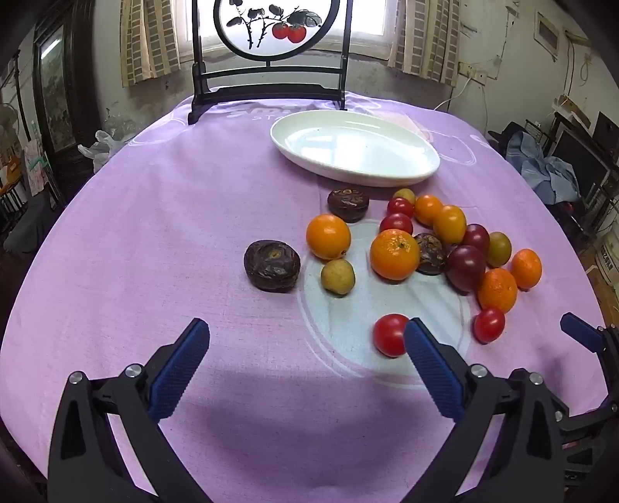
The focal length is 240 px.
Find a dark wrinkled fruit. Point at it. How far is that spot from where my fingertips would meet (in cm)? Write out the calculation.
Where the fingertips would meet: pixel (305, 317), depth ≈ 13.1 cm
Dark wrinkled fruit: pixel (271, 264), depth ≈ 17.6 cm
Forward = object depth − fingertip depth = 17.6 − 13.1 = 4.5 cm
Right of the fingertips ≈ -2.5 cm
Down from the fingertips ≈ -2.8 cm
Total distance = √(forward² + right² + down²) = √(4.5² + (-2.5)² + (-2.8)²) = 5.9 cm
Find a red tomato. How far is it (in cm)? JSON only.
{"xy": [387, 332], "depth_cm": 14.4}
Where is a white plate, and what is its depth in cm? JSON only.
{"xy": [342, 145], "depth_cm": 34.8}
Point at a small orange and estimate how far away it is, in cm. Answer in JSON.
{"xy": [394, 250], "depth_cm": 17.9}
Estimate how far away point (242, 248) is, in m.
0.212
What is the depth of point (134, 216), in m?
0.232
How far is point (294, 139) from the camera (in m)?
0.347
